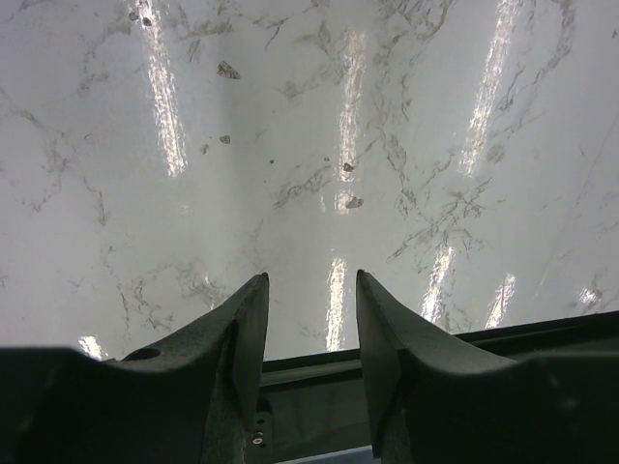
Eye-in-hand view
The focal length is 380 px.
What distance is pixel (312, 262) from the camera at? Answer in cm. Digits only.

25.5

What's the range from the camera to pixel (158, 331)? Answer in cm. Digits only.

26.1

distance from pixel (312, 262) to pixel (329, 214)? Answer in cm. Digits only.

3.8

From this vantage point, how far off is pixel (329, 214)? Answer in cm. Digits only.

23.6

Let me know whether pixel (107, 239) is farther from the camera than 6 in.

Yes

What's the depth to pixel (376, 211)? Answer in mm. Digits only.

242

